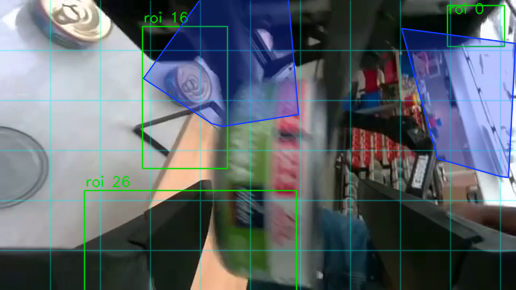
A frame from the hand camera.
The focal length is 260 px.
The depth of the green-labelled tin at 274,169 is 8.1 cm.
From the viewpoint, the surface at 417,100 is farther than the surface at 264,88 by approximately 355.7 cm.
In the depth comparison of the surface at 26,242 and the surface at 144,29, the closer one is the surface at 144,29.
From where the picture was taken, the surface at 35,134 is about 32.1 cm away.
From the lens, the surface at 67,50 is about 36.3 cm away.
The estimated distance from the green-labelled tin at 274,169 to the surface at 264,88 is 3.2 cm.
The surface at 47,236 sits 31.7 cm from the camera.
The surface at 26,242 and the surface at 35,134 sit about 12.9 cm from each other.
